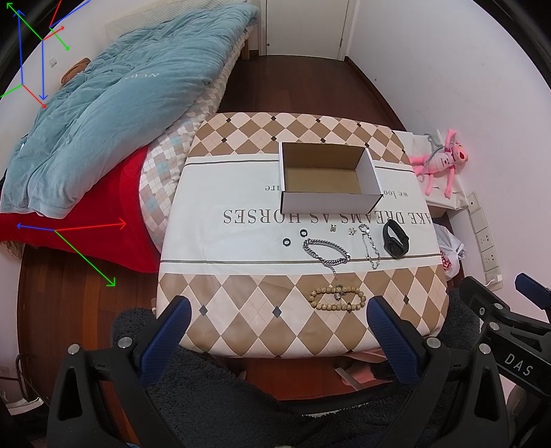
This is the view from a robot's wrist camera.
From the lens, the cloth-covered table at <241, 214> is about 39.7 centimetres away.
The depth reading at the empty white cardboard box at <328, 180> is 43.7 centimetres.
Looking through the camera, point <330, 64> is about 173.0 centimetres away.
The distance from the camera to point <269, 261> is 35.8 centimetres.
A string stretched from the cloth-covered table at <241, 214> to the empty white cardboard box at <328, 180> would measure 19.5 centimetres.
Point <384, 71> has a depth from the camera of 119.0 centimetres.
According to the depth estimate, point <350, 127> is 52.8 centimetres from the camera.
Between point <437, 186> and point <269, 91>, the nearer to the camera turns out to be point <437, 186>.
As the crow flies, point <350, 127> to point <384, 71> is 131.2 centimetres.
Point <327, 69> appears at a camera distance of 165.7 centimetres.
